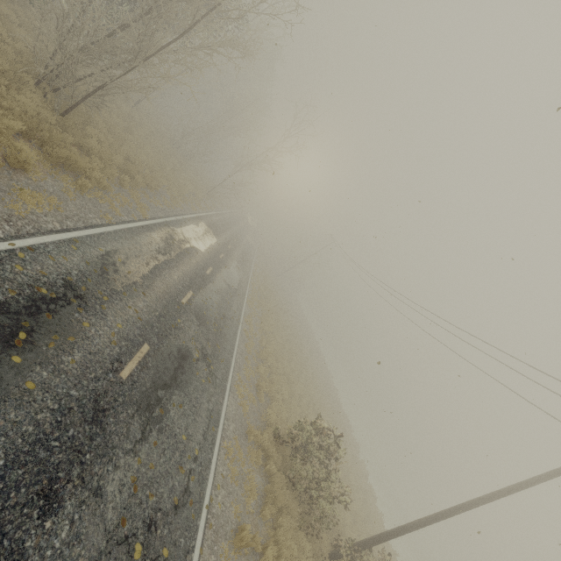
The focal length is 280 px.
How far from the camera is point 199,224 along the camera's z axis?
21.0 meters

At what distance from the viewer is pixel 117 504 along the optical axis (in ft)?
15.9

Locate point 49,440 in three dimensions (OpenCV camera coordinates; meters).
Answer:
(-3.67, 2.54, 4.46)

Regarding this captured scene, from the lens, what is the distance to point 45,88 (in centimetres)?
1102

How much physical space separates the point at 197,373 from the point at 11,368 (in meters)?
5.39

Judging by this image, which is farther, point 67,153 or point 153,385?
point 67,153

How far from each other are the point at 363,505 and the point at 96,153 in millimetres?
25396

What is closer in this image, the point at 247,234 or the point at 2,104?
the point at 2,104

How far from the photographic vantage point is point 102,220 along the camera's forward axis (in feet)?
32.4

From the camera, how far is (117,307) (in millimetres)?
7680

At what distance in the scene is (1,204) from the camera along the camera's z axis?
6477 millimetres

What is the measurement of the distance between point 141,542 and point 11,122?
34.3 ft

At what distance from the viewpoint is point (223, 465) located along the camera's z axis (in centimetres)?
836

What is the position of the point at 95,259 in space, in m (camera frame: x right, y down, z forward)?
(-5.31, -0.62, 8.04)

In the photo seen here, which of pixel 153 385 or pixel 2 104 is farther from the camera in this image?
pixel 2 104

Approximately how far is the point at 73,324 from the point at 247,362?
9.76 meters

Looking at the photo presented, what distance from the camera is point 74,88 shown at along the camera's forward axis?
36.4 ft

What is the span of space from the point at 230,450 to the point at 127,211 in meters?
10.2

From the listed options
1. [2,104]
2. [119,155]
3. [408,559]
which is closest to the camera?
[2,104]

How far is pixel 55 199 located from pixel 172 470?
7912mm

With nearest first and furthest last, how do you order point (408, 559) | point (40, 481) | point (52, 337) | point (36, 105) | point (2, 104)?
point (40, 481) < point (52, 337) < point (2, 104) < point (36, 105) < point (408, 559)

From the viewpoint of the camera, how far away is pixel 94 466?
4.84 m
